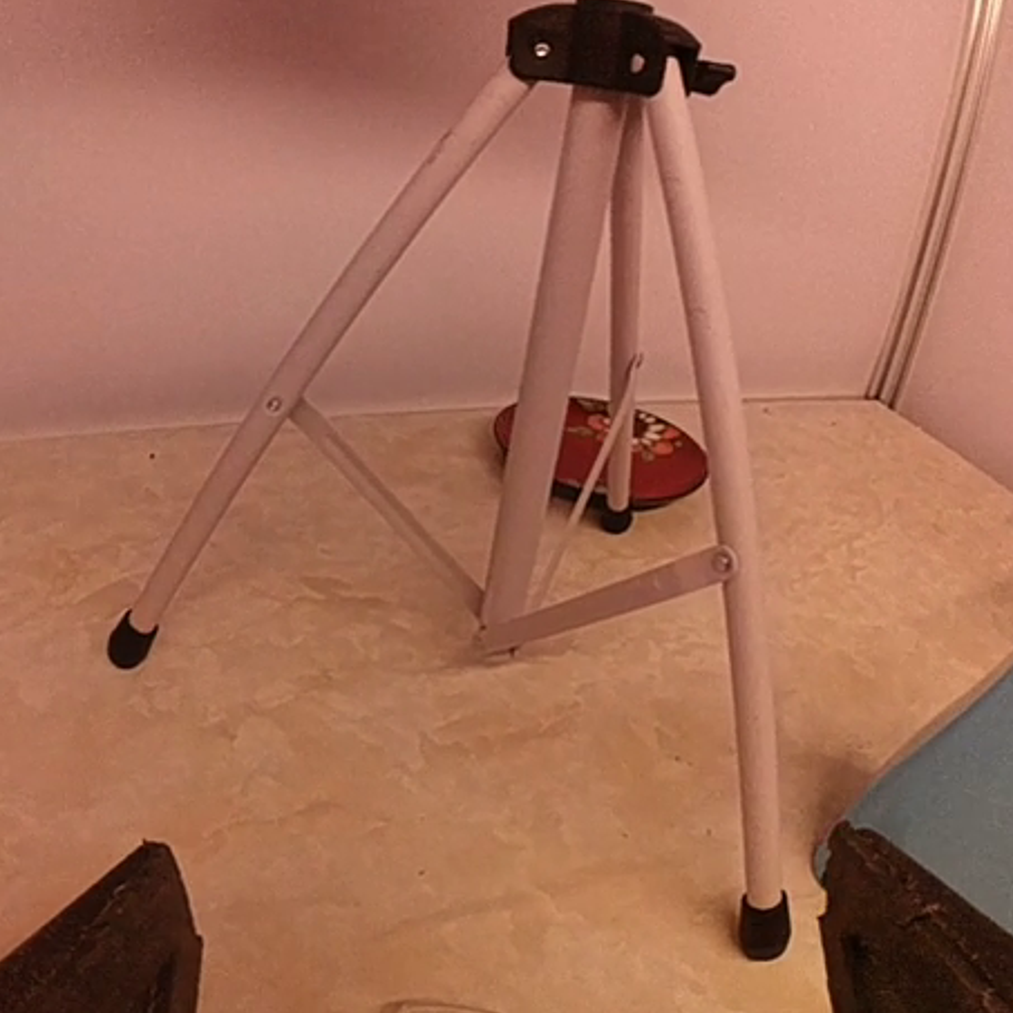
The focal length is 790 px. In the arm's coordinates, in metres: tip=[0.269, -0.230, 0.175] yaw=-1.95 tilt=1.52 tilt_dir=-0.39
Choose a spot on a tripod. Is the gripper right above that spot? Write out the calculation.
Tripod: at (633, 65)
Going straight down, the gripper lands: below the picture
Offset right in the picture ~ 0.024 m
Offset up in the picture ~ 0.194 m
Picture right, in the arm's axes = (cos(yaw), sin(yaw)) = (cos(-1.95), sin(-1.95)) = (-0.370, -0.929)
Picture up, in the arm's axes = (-sin(yaw), cos(yaw)) = (0.929, -0.370)
Move = offset right * picture right + offset up * picture up = 0.024 * (-0.370, -0.929) + 0.194 * (0.929, -0.370) = (0.171, -0.094) m
Target = tip + move = (0.269, -0.230) + (0.171, -0.094) = (0.440, -0.324) m
Distance to move = sqrt(0.171**2 + (-0.094)**2) = 0.195 m
Lined up (within 0.02 m)? 0.195 >= 0.02, so no
